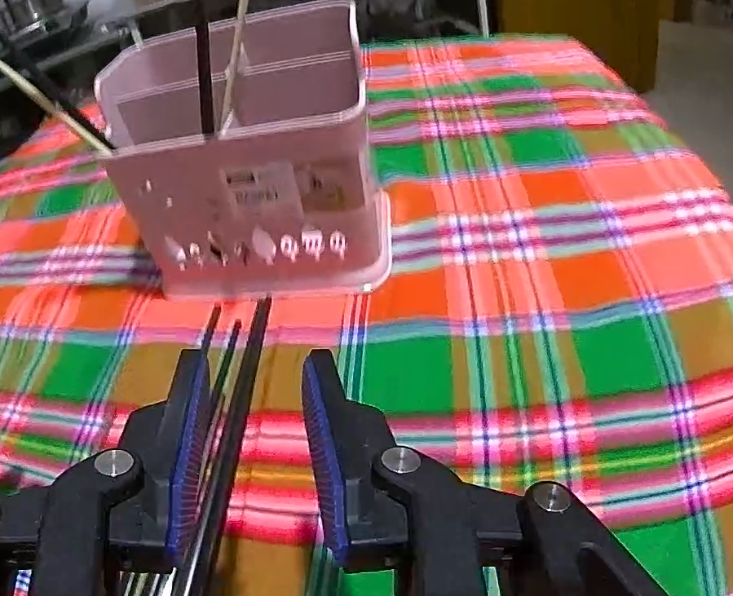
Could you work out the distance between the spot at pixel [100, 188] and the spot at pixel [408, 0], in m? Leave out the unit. 1.505
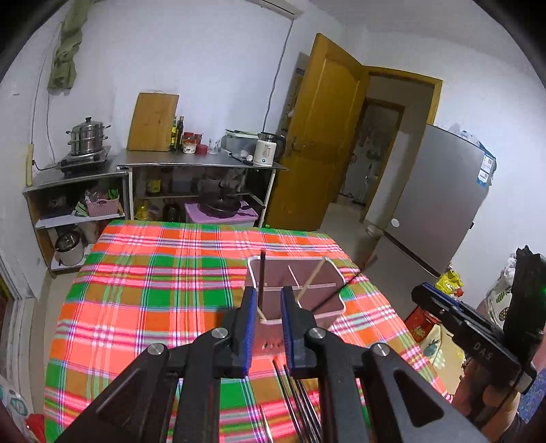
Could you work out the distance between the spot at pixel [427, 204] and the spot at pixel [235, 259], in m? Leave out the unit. 1.118
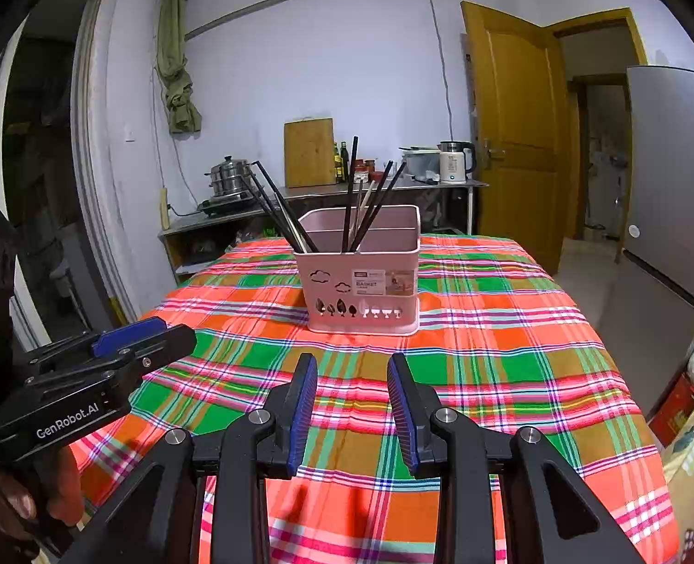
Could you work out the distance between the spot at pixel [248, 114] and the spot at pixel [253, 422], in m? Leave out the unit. 1.961
